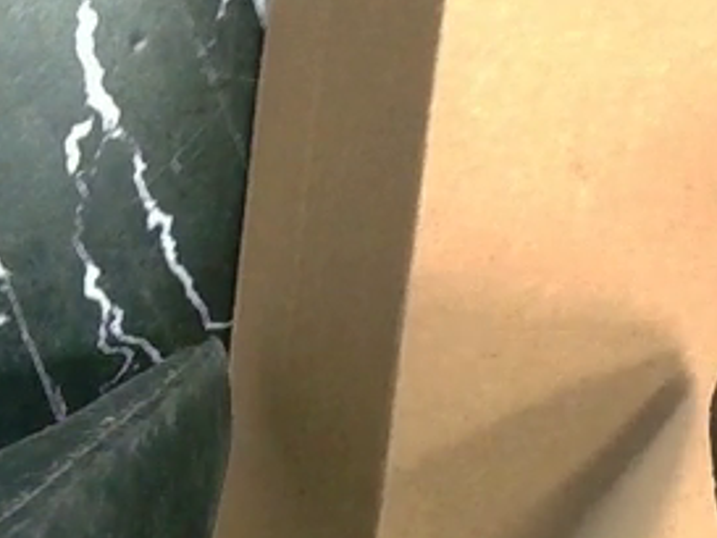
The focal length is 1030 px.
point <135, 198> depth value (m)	0.158
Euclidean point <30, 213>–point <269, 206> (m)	0.033
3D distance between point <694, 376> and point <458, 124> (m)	0.058
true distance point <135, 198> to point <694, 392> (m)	0.088
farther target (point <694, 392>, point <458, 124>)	point <694, 392>
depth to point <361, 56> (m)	0.133
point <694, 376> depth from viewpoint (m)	0.149
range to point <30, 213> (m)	0.151
